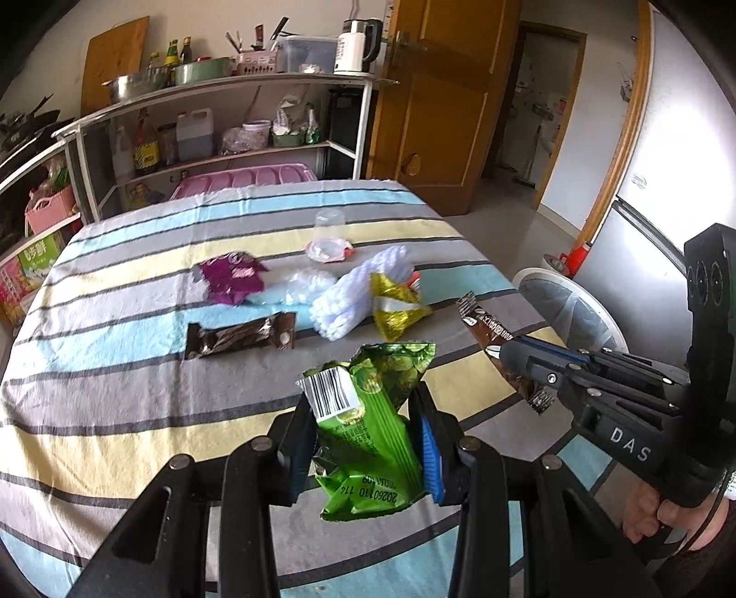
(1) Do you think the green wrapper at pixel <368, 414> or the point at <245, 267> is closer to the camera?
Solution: green wrapper at pixel <368, 414>
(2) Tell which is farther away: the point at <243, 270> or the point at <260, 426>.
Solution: point at <243, 270>
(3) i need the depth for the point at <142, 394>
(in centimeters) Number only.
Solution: 14.4
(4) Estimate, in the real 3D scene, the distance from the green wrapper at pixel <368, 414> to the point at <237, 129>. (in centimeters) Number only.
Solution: 124.8
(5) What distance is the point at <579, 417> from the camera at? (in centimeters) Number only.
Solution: 8.4
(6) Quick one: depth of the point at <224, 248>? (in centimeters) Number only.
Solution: 26.5
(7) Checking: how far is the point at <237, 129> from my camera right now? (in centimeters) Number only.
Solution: 89.1
